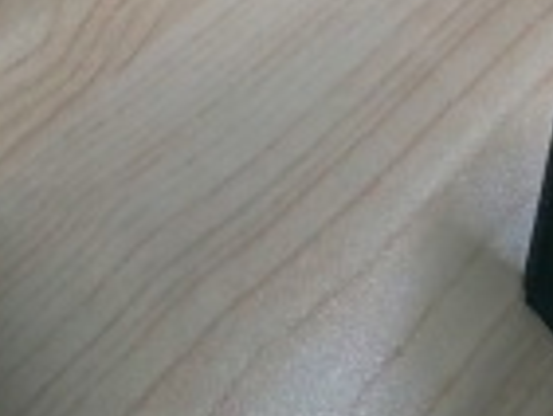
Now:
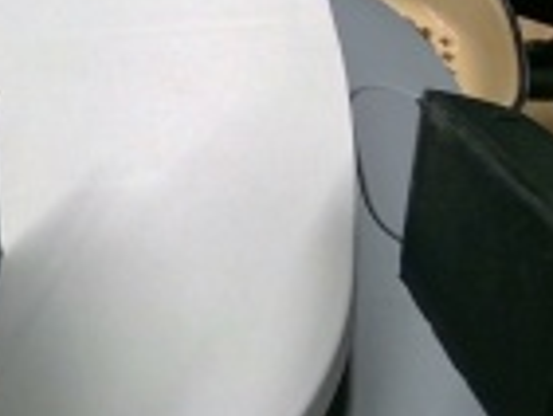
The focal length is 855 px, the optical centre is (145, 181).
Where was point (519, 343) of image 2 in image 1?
on the gripper
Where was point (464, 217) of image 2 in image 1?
on the gripper
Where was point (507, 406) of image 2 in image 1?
on the gripper
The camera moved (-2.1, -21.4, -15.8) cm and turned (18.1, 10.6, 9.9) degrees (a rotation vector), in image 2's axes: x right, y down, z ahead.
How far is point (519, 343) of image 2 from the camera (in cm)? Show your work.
In image 1: it moves with the camera, so can't triangulate
Depth by eye ≈ 8.3 cm
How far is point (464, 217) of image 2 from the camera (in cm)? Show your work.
In image 1: it moves with the camera, so can't triangulate
Depth by eye ≈ 9.4 cm
